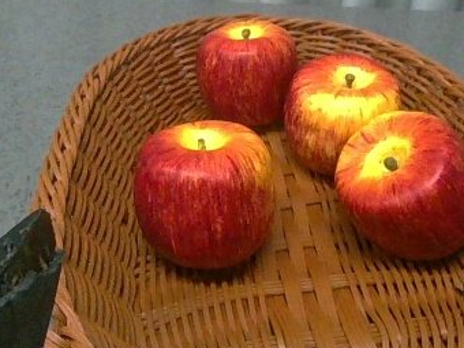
1. Tell me how much farther the gripper must advance to line up with the red-yellow apple at pixel (340, 92).
Around 19.4 centimeters.
2. In the tool frame, what is the left/right and up/down move toward the woven wicker basket at pixel (328, 328)?
3.9 centimeters right, then 14.3 centimeters down.
3. How far forward, along the gripper's axis, is the woven wicker basket at pixel (328, 328) from the tips of the jaws?
Around 8.4 centimeters.
